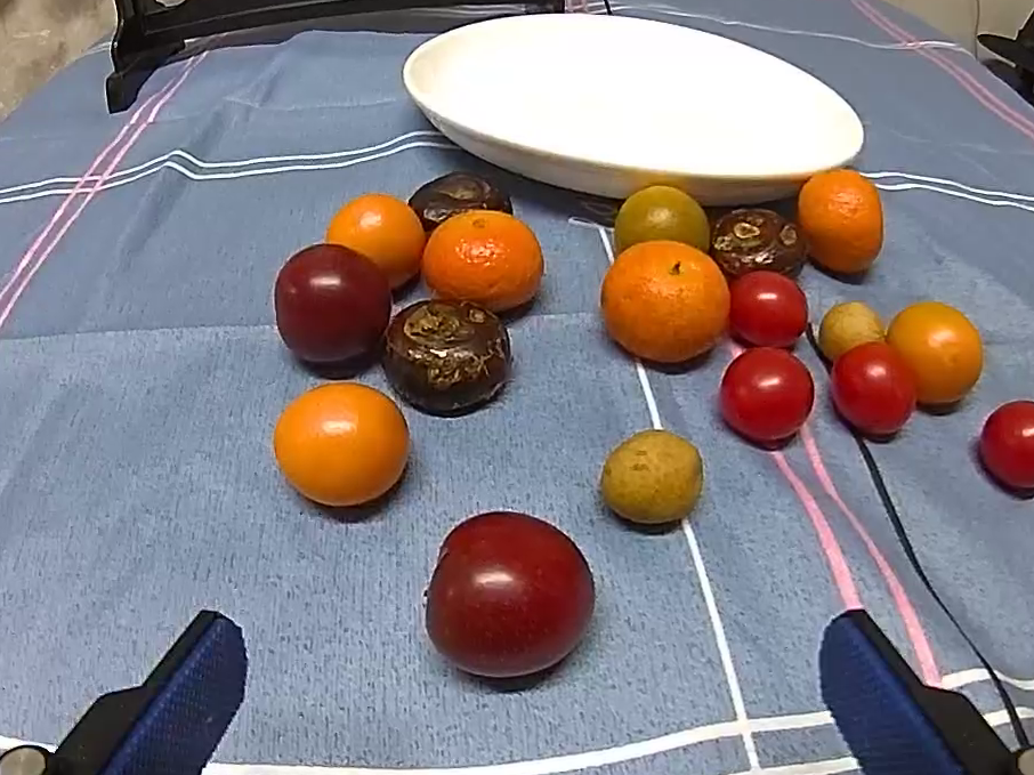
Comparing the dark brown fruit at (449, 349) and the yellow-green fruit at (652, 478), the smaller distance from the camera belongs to the yellow-green fruit.
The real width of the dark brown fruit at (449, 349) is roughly 4 centimetres.
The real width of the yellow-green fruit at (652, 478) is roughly 3 centimetres.
